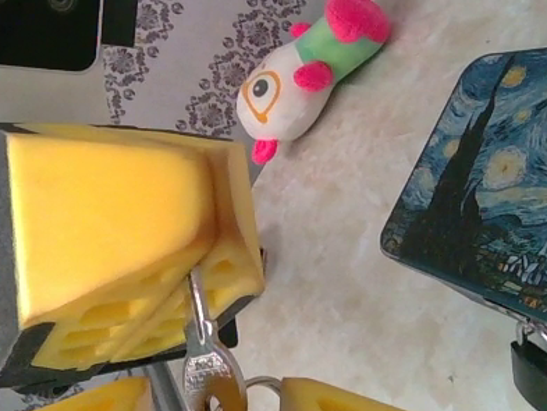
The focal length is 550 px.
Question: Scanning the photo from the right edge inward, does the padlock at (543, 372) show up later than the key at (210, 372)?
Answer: no

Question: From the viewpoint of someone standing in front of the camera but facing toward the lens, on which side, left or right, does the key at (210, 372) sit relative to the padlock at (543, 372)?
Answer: right

